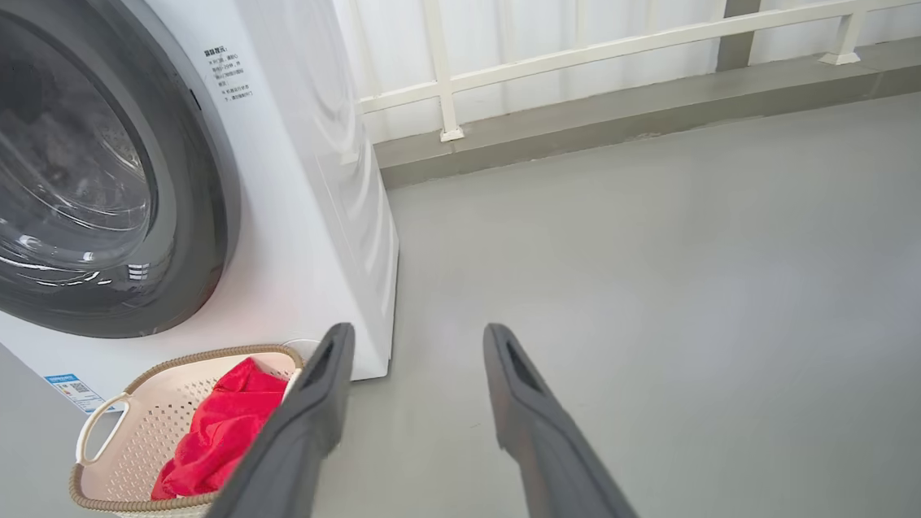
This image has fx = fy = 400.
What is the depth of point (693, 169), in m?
0.97
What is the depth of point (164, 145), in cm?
39.4
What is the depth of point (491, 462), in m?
0.53
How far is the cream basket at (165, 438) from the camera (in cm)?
49.8
